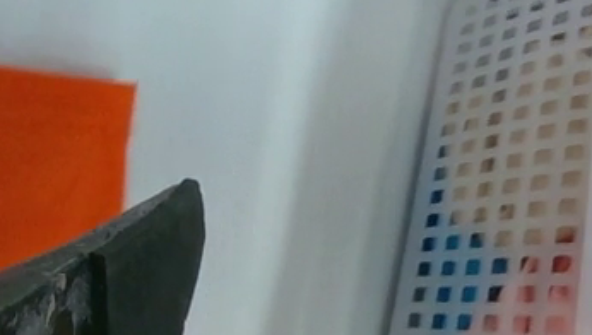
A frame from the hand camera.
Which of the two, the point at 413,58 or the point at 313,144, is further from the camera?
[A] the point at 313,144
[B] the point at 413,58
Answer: [B]
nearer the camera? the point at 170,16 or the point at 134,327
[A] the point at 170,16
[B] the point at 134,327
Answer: [B]
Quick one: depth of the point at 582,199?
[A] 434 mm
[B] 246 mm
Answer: [B]
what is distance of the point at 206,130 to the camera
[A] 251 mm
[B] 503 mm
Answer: [A]
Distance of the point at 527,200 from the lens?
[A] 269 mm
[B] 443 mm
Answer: [A]
